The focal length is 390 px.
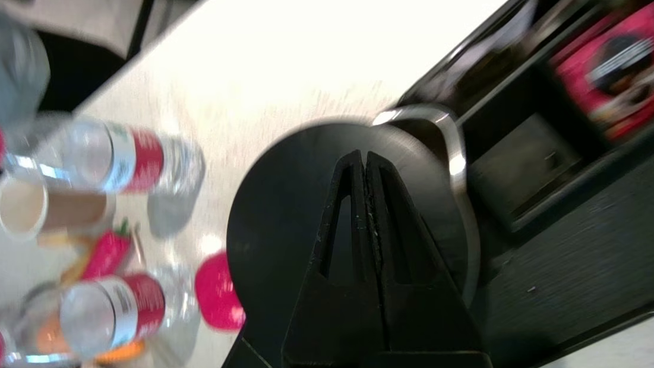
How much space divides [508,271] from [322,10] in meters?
0.314

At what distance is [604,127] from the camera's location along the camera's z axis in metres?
0.264

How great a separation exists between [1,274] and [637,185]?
0.795 meters

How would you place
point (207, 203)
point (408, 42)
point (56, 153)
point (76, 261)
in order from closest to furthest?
point (56, 153) < point (408, 42) < point (207, 203) < point (76, 261)

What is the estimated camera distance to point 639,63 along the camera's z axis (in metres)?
0.256

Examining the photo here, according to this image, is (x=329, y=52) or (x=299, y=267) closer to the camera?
(x=299, y=267)

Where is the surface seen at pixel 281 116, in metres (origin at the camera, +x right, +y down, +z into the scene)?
(-0.049, -0.073, 0.417)

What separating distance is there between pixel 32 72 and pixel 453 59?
62.2cm

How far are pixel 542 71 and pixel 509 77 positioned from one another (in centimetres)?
2.5

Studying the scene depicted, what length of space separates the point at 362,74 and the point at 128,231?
340mm

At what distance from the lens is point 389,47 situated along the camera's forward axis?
379mm

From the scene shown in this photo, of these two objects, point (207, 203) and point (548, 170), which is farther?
point (207, 203)

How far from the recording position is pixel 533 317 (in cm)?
33.2

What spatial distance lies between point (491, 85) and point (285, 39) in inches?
9.29

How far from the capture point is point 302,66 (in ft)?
1.347

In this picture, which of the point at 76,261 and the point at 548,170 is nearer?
the point at 548,170

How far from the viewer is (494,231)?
340mm

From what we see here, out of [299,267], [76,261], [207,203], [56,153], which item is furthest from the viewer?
[76,261]

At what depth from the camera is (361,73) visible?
0.387m

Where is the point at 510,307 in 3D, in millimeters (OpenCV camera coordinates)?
(162, 109, 339)

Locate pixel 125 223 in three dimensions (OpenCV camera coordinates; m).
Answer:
(-0.251, 0.049, 0.481)

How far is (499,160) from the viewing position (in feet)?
1.060

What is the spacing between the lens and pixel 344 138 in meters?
0.181
